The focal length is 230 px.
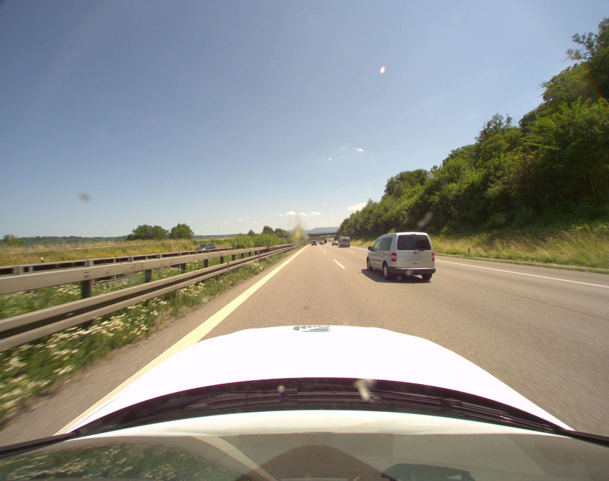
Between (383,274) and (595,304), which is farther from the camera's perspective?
(383,274)

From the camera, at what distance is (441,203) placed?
37403mm

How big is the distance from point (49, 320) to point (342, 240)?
5144cm

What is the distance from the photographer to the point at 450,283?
7892mm

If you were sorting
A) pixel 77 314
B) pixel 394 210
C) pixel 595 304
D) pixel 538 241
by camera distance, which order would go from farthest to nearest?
pixel 394 210 > pixel 538 241 > pixel 595 304 > pixel 77 314

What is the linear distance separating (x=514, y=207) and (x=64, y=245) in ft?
162

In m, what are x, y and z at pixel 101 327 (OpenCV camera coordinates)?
(-2.68, 1.12, 2.95)

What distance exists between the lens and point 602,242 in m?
12.9

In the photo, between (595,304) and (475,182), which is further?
(475,182)

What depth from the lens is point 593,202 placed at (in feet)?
58.1

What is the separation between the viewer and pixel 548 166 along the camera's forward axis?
19828mm

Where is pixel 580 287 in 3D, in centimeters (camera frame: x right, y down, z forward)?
(841, 147, 705)

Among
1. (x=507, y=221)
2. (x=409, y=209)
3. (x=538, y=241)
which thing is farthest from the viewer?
(x=409, y=209)

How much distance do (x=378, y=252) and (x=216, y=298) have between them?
6814 millimetres

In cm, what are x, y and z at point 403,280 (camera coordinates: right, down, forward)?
(303, 130, 730)

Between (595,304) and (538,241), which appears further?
(538,241)

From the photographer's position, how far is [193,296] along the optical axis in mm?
5483

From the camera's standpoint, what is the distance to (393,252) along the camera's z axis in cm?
810

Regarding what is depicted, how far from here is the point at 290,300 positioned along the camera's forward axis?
578cm

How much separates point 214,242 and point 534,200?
6337 cm

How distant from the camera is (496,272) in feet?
34.6

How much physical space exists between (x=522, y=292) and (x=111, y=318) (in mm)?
9388

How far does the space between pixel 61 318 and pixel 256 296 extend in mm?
3772
